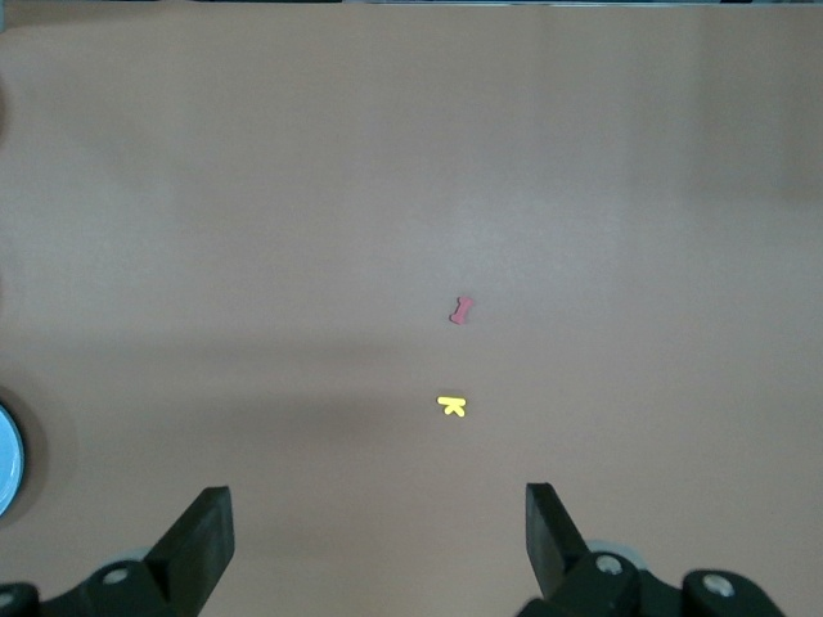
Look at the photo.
Measured at the fingertips, my distance to the tiny yellow letter at (452, 408) is 0.449 m.
Lining up the fingers on the small red squiggle at (463, 310) means moving them 0.075 m right and 0.009 m up.
The camera depth at the small red squiggle at (463, 310) is 0.604 m.
